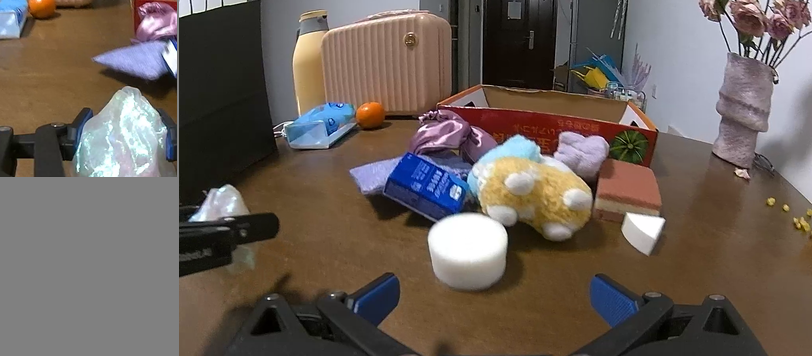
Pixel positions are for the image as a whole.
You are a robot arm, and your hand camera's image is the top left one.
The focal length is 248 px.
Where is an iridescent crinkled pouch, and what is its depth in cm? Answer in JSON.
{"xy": [122, 140], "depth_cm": 10.4}
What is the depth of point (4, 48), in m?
0.392
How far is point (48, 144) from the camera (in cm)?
8.5
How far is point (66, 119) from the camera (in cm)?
25.0
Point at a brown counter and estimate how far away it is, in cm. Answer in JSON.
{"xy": [10, 77], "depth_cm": 31.5}
